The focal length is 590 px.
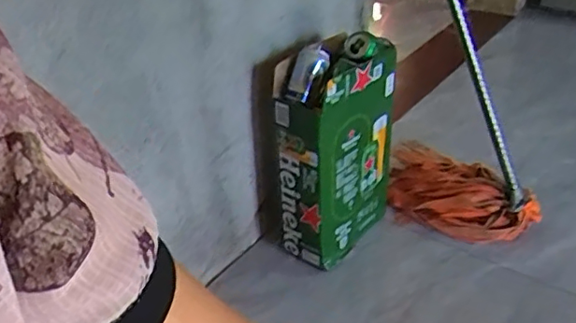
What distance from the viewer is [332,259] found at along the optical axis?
52.51 inches

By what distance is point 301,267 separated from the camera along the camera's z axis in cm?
136.5

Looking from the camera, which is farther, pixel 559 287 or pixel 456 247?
pixel 456 247

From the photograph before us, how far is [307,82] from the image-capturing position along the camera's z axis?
1.155 meters

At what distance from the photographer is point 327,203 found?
1268 mm

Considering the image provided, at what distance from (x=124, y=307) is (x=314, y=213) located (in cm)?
103.4

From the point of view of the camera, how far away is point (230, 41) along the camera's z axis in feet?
3.789

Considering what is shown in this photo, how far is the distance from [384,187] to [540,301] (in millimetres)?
462

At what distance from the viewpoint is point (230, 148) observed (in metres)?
1.183

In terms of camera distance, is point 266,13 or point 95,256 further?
point 266,13

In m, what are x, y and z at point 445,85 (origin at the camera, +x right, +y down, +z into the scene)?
(0.618, -0.299, 2.326)

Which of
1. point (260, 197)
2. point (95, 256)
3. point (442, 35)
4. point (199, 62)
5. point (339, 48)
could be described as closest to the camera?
point (95, 256)

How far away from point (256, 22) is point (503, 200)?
731 mm

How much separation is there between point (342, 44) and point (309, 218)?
0.375 m

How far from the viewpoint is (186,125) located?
1083 mm

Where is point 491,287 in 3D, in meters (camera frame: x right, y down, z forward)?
(0.452, 0.280, 1.318)

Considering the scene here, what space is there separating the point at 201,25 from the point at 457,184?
2.562ft

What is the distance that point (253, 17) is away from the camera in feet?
3.874

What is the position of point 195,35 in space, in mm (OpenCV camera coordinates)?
(-167, -229, 1078)

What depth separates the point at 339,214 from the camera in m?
1.312

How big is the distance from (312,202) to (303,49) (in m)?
0.320

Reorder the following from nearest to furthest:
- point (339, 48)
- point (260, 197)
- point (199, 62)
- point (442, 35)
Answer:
1. point (199, 62)
2. point (339, 48)
3. point (260, 197)
4. point (442, 35)

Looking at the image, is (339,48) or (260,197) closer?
(339,48)
